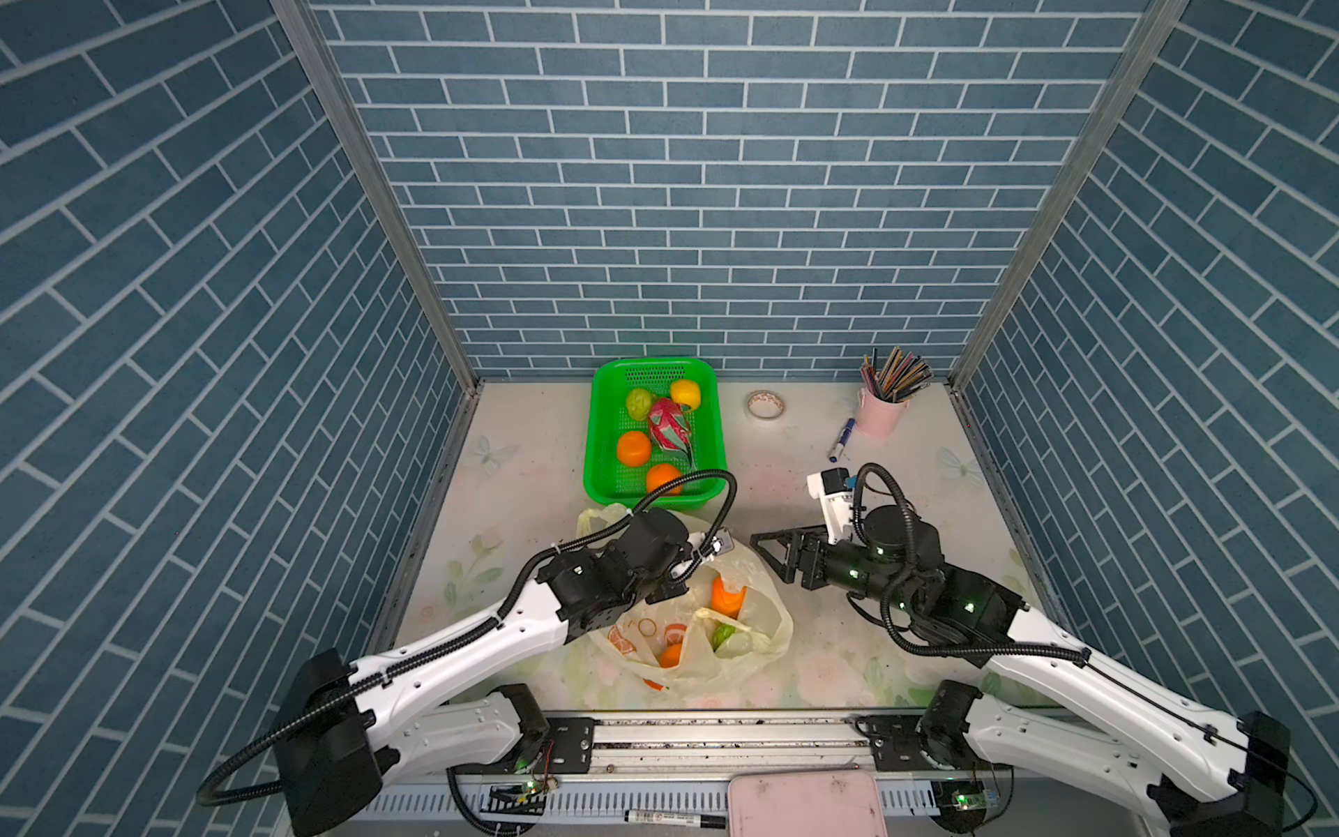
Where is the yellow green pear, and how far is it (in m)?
(639, 402), 1.109 m
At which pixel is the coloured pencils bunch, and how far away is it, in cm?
(896, 379), 107.6 cm
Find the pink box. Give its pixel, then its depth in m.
(807, 803), 0.688 m
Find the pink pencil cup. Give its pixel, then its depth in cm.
(876, 418), 110.6 cm
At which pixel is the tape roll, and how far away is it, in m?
(764, 405), 1.188 m
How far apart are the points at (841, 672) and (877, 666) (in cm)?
6.0
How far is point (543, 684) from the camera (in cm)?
81.0
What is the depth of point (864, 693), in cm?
80.5
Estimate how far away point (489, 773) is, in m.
0.73
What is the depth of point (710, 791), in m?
0.72
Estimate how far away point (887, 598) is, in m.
0.55
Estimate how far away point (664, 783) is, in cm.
72.7
